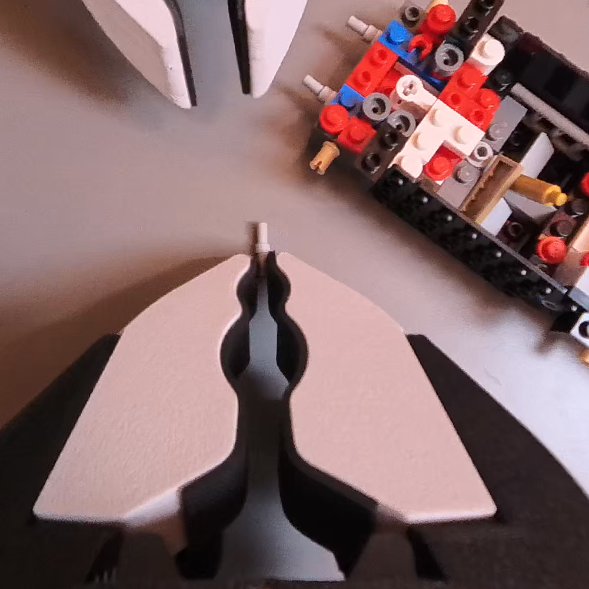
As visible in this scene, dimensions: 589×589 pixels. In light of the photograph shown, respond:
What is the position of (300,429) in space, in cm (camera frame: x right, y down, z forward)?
(0.0, 2.2, 7.6)

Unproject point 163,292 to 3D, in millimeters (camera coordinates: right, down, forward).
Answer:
(-41, -1, 143)

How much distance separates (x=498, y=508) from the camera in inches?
2.63

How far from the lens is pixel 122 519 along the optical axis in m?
0.062

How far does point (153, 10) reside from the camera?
10.1 centimetres

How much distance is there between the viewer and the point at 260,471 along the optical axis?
14.3cm

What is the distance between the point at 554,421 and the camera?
0.153 m

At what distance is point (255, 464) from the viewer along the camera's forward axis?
14.3 cm

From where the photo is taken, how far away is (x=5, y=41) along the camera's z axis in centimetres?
14.2

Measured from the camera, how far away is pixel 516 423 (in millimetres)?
80

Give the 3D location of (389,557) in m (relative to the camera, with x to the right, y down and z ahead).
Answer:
(0.011, 0.032, 0.060)

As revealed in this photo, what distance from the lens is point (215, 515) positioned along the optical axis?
2.82 inches
